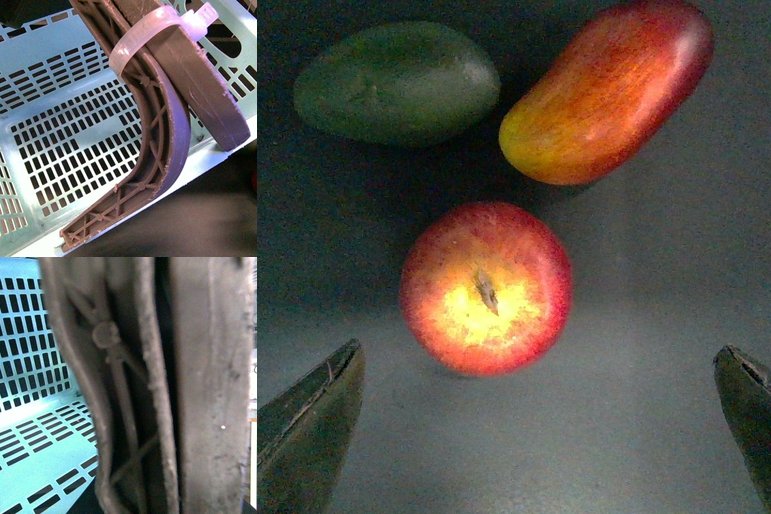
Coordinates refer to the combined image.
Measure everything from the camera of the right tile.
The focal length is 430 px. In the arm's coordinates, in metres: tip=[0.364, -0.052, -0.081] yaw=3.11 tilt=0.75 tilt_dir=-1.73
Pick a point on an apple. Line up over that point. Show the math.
Apple: pixel (486, 289)
Where the gripper would land: (502, 356)
Offset right in the image ≈ -0.008 m
Offset up in the image ≈ 0.025 m
Image right, in the arm's axes = (cos(yaw), sin(yaw)) = (cos(3.11), sin(3.11)) = (-1.000, 0.032)
Image up, in the arm's axes = (-sin(yaw), cos(yaw)) = (-0.032, -1.000)
Move = offset right × image right + offset up × image up = -0.008 × (-1.000, 0.032) + 0.025 × (-0.032, -1.000) = (0.007, -0.025) m
Goal = tip + move = (0.364, -0.052) + (0.007, -0.025) = (0.371, -0.077) m
Distance to move = √(0.007² + (-0.025)²) = 0.026 m
Lined up before the move (within 0.02 m)? 0.026 ≥ 0.02, so no
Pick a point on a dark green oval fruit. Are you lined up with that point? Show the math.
Dark green oval fruit: pixel (397, 83)
Where the gripper would land: (502, 356)
Offset right in the image ≈ -0.050 m
Offset up in the image ≈ 0.117 m
Image right, in the arm's axes = (cos(yaw), sin(yaw)) = (cos(3.11), sin(3.11)) = (-1.000, 0.032)
Image up, in the arm's axes = (-sin(yaw), cos(yaw)) = (-0.032, -1.000)
Move = offset right × image right + offset up × image up = -0.050 × (-1.000, 0.032) + 0.117 × (-0.032, -1.000) = (0.046, -0.119) m
Goal = tip + move = (0.364, -0.052) + (0.046, -0.119) = (0.410, -0.171) m
Distance to move = √(0.046² + (-0.119)²) = 0.128 m
Lined up (within 0.02 m)? 0.128 ≥ 0.02, so no
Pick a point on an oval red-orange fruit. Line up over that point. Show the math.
Oval red-orange fruit: pixel (606, 90)
Where the gripper would land: (502, 356)
Offset right in the image ≈ 0.045 m
Offset up in the image ≈ 0.119 m
Image right, in the arm's axes = (cos(yaw), sin(yaw)) = (cos(3.11), sin(3.11)) = (-1.000, 0.032)
Image up, in the arm's axes = (-sin(yaw), cos(yaw)) = (-0.032, -1.000)
Move = offset right × image right + offset up × image up = 0.045 × (-1.000, 0.032) + 0.119 × (-0.032, -1.000) = (-0.049, -0.118) m
Goal = tip + move = (0.364, -0.052) + (-0.049, -0.118) = (0.315, -0.170) m
Distance to move = √((-0.049)² + (-0.118)²) = 0.128 m
Lined up before the move (within 0.02 m)? 0.128 ≥ 0.02, so no
